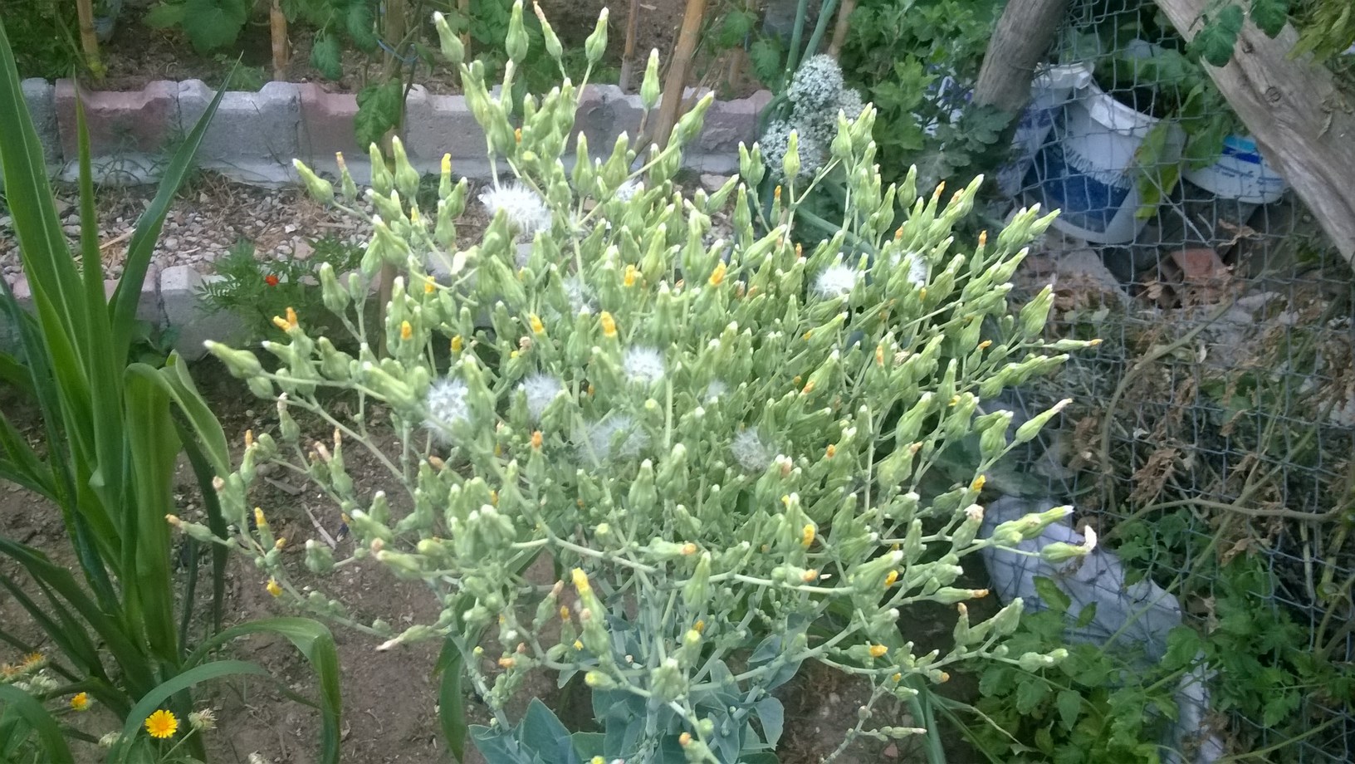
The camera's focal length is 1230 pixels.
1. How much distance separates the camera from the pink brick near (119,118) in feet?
The pink brick near (119,118) sits about 6.3 feet away.
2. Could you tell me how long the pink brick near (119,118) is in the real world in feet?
0.6 feet, roughly.
